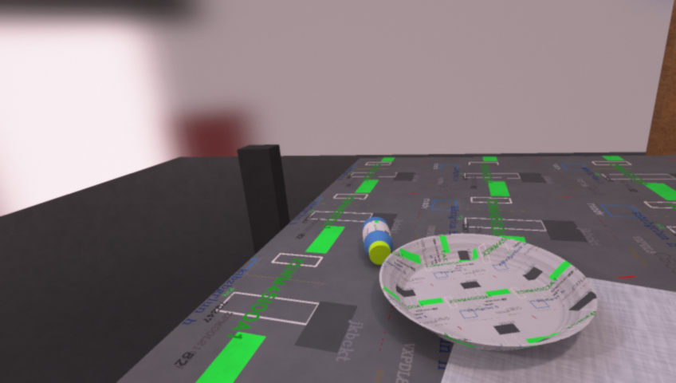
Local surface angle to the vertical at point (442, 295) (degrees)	90
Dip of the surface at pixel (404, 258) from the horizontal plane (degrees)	47
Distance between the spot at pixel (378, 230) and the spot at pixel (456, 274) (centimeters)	12.1
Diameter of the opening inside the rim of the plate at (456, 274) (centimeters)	21.6
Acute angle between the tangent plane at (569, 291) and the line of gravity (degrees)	43
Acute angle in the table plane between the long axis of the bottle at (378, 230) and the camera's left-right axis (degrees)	89
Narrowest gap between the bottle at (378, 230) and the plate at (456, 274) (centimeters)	1.3
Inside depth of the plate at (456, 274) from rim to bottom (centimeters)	2.7
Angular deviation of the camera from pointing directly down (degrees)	72
